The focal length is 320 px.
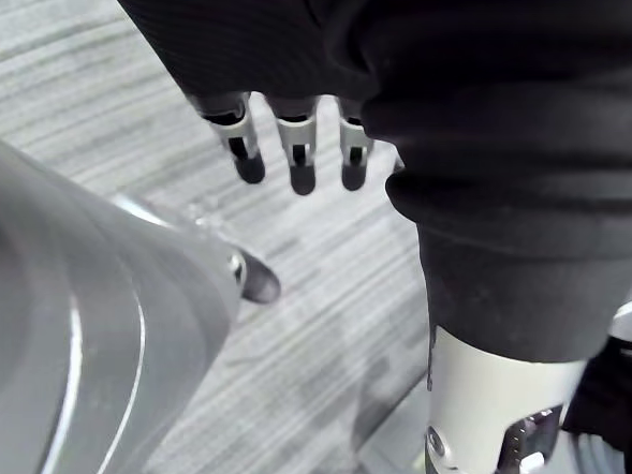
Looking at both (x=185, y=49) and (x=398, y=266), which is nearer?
(x=185, y=49)

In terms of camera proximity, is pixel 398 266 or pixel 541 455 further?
pixel 398 266

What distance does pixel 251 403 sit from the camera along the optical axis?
533 mm

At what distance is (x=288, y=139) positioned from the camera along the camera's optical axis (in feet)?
0.54

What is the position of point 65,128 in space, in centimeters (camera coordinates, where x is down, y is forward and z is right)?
(-15.7, 49.1, -36.1)

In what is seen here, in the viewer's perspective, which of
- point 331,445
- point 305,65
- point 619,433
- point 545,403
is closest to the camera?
point 545,403

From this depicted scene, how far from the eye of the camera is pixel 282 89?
0.10 metres

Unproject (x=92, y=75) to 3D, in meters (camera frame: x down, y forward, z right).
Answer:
(-0.242, 0.510, -0.334)

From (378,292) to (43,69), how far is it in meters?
0.64

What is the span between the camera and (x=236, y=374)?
1.740 feet

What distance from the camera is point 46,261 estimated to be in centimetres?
13.6

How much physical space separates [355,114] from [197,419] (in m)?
0.55

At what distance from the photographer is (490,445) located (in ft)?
0.21

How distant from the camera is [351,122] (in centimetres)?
13.4

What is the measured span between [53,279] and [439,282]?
148 millimetres

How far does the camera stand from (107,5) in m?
0.53

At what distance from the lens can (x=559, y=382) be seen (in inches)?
2.25

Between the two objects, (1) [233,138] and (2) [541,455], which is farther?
(1) [233,138]

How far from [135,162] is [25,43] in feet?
0.71

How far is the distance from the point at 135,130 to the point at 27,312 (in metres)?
0.47

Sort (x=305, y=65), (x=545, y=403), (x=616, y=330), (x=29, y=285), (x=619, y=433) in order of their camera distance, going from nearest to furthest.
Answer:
(x=545, y=403), (x=305, y=65), (x=29, y=285), (x=619, y=433), (x=616, y=330)

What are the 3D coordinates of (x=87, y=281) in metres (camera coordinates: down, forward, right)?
(0.020, 0.147, -0.101)

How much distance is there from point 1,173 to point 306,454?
586 millimetres
